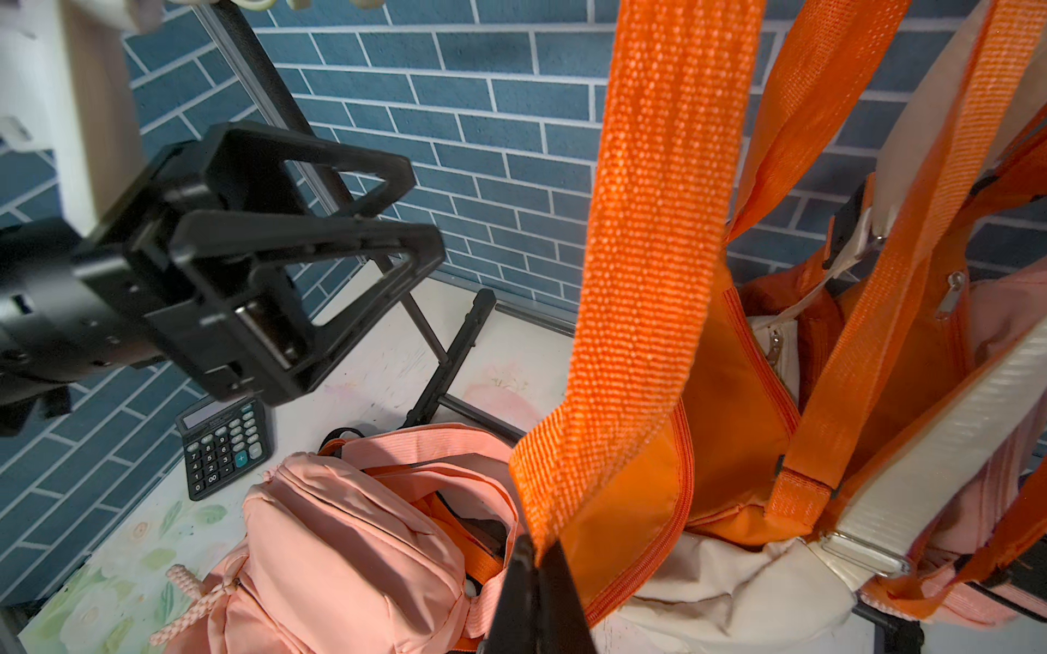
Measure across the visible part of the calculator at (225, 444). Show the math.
Physical size ≈ 13.3 cm
Edges: (184, 452), (270, 437)
Size in pixels = √((270 - 184)² + (452 - 437)²) = 87 px
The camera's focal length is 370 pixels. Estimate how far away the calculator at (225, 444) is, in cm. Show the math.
Depth = focal length × physical size / size in pixels = 370 × 13.3 / 87 = 56.6 cm
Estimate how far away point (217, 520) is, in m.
0.53
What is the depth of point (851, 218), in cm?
25.5
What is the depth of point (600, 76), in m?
0.36
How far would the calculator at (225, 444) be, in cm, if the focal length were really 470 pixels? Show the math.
Depth = focal length × physical size / size in pixels = 470 × 13.3 / 87 = 71.9 cm
